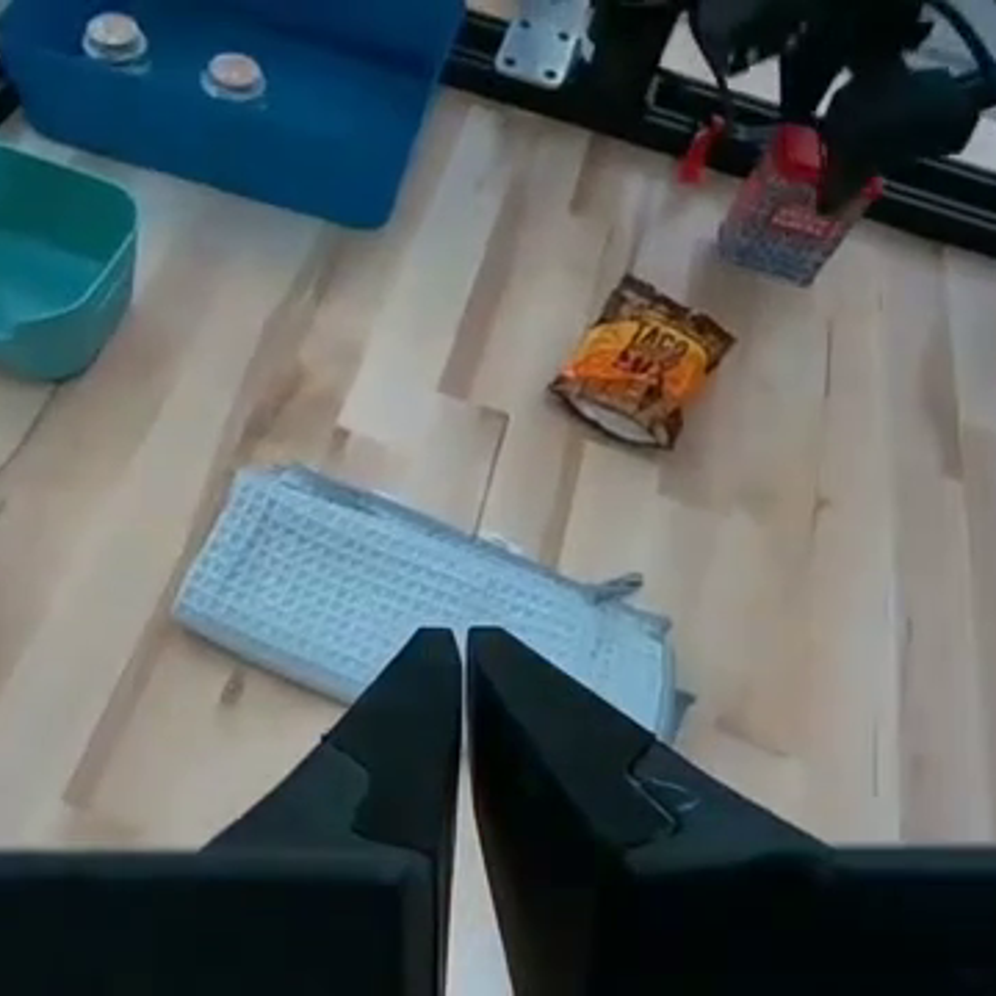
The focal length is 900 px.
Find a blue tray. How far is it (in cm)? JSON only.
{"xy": [302, 150], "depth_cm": 52.4}
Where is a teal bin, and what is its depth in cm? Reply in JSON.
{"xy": [62, 239], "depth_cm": 50.0}
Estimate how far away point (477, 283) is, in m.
0.551
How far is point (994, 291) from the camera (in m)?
0.622
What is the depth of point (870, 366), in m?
0.562
